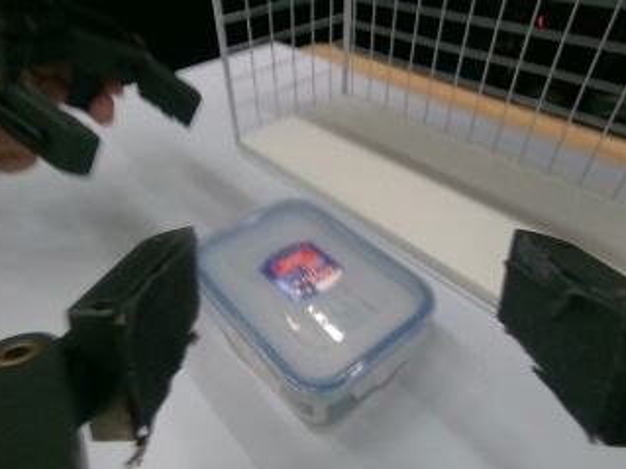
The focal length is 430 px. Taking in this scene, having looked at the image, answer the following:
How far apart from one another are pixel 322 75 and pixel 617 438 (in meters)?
0.526

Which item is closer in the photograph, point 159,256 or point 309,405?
point 159,256

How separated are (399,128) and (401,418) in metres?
0.292

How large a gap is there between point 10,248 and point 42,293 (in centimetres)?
6.6

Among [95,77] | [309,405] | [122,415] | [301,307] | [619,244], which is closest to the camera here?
[122,415]

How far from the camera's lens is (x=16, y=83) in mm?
189

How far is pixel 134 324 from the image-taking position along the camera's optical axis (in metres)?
0.067

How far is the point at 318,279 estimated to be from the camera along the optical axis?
22.4 centimetres

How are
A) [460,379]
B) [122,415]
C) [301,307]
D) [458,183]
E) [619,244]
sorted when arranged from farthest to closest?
[458,183] → [619,244] → [460,379] → [301,307] → [122,415]

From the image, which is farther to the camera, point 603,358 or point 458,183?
point 458,183

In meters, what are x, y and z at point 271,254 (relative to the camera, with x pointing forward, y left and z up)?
(0.241, 0.023, -0.011)

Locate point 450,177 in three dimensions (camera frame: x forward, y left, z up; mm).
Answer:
(361, -116, 48)

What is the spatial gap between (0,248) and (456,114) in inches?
17.17

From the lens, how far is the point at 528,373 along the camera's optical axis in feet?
0.783

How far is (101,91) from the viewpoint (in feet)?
0.889

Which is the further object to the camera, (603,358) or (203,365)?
(203,365)

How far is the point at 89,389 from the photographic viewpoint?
68mm

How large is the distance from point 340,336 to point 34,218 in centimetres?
29.2

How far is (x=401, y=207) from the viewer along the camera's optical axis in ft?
1.089

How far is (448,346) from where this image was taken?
0.253m

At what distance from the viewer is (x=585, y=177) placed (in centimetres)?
36.3

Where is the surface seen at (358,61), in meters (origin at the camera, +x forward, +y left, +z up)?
(0.570, -0.060, 0.231)

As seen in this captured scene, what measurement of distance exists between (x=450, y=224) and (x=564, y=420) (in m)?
0.144
